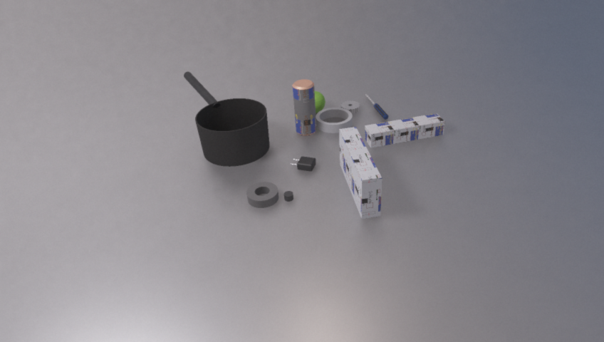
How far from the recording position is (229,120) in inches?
48.79

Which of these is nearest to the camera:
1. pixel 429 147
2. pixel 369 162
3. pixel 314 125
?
pixel 369 162

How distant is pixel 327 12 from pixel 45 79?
3.770 feet

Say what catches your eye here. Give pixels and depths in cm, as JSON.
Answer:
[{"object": "charger", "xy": [305, 163], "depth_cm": 108.5}, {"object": "can", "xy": [304, 107], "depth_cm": 117.5}, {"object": "screwdriver", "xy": [378, 108], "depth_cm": 129.2}, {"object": "pot", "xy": [229, 119], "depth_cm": 123.8}]

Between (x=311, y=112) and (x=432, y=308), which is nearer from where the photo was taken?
(x=432, y=308)

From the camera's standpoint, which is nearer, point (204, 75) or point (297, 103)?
point (297, 103)

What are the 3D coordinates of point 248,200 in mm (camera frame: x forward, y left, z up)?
(999, 110, -61)

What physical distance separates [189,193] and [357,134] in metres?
0.386

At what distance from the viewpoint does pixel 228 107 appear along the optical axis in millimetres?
1221

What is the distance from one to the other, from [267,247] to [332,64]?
881 millimetres

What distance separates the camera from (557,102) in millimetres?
1286

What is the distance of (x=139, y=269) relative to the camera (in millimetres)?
868

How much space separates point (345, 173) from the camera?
1.056 m

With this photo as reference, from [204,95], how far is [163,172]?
0.236m

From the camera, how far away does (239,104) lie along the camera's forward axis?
121.8 cm

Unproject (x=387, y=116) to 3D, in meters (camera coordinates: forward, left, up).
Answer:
(1.260, -0.225, 0.143)

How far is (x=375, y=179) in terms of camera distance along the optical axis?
2.933ft

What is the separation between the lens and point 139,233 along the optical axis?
0.951 m
